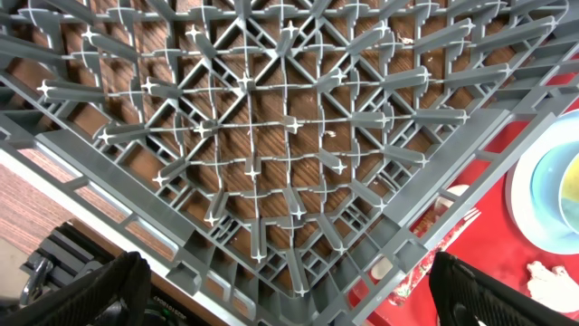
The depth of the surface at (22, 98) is 29.5 centimetres.
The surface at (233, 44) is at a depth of 30.3 centimetres.
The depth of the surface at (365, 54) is 31.7 centimetres.
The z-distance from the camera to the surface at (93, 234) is 33.1 centimetres.
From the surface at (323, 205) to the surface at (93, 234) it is 26.3 centimetres.
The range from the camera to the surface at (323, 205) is 33.2 centimetres.
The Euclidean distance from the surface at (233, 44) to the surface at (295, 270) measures 23.9 centimetres.
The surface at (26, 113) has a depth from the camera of 27.2 centimetres.
